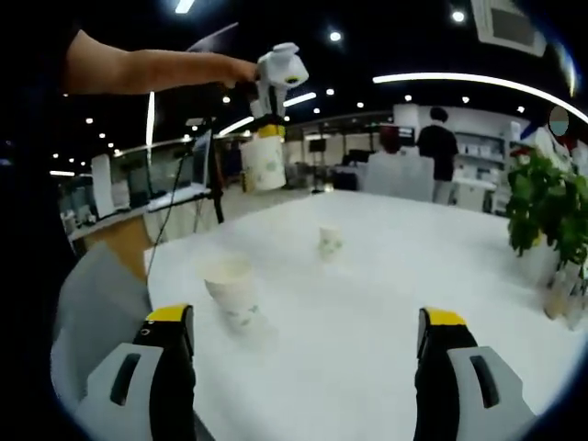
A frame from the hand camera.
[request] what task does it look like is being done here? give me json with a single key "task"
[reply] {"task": "handling paper cups on a white table with grippers"}
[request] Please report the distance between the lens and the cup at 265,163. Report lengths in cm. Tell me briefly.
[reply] Roughly 28.9 centimetres from the viewpoint.
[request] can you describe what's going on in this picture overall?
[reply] it's a wide, fisheye-style view over a white table in an office-like room with a dark ceiling and bright lights. an arm reaches in from the left holding a gripper device with a paper cup, and other paper cups stand on the table. there's a leafy green plant on the right and a couple of people in the background.
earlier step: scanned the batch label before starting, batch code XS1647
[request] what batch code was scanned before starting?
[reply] the batch code scanned was XS1647.
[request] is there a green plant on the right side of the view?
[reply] yes, there is
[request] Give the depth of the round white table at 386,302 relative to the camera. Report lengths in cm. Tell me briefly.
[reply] Looks like 29.7 centimetres.
